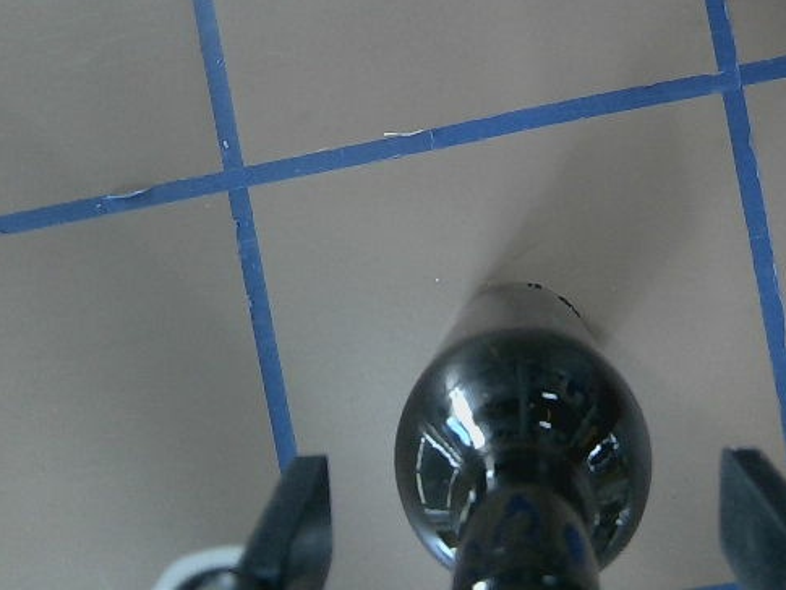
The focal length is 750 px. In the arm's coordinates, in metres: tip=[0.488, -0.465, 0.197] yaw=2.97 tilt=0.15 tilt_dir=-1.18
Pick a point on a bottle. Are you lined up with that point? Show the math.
Bottle: at (521, 436)
Spot straight below the gripper: (522, 477)
Gap right in the image ~ 0.000 m
Gap up in the image ~ 0.001 m
Image right, in the arm's axes = (cos(yaw), sin(yaw)) = (cos(2.97), sin(2.97)) = (-0.985, 0.171)
Image up, in the arm's axes = (-sin(yaw), cos(yaw)) = (-0.171, -0.985)
Move = gap right * image right + gap up * image up = 0.000 * (-0.985, 0.171) + 0.001 * (-0.171, -0.985) = (0.000, -0.001) m
New position = tip + move = (0.488, -0.465) + (0.000, -0.001) = (0.488, -0.466) m
Distance to move = sqrt(0.000**2 + (-0.001)**2) = 0.001 m
Lined up (within 0.02 m)? 0.001 < 0.02, so yes
